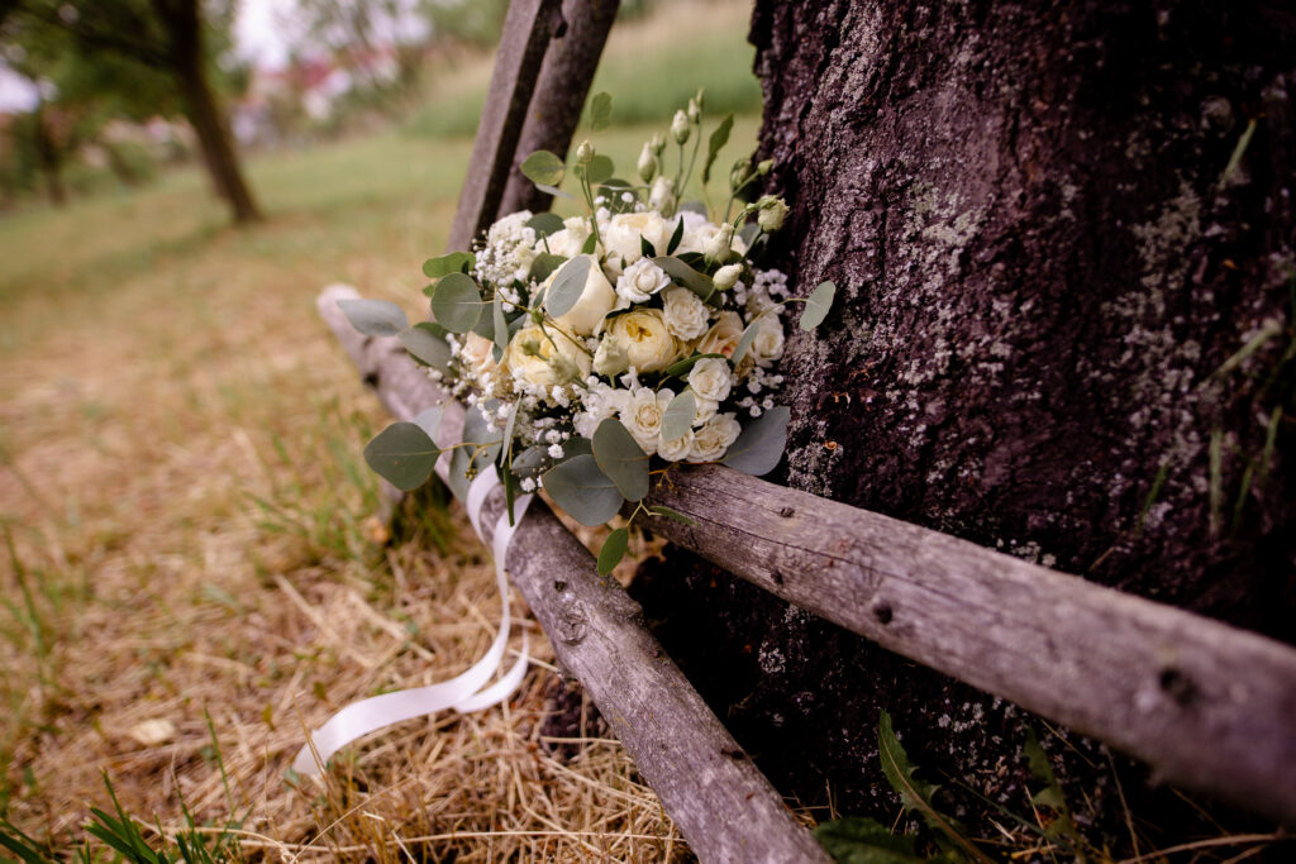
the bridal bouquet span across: 325 millimetres
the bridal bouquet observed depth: 509 millimetres
